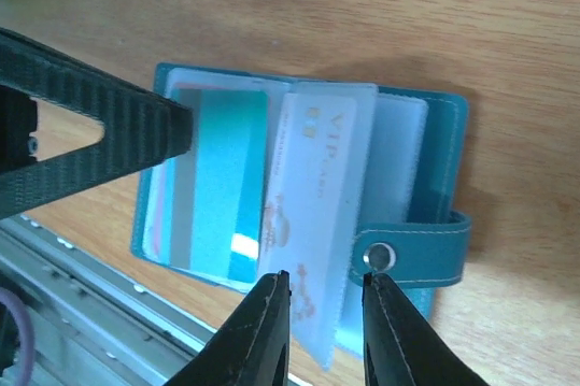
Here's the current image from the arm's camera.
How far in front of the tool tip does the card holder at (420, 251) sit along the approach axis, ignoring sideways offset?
0.038 metres.
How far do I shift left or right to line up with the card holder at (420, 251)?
0.030 metres to the right.
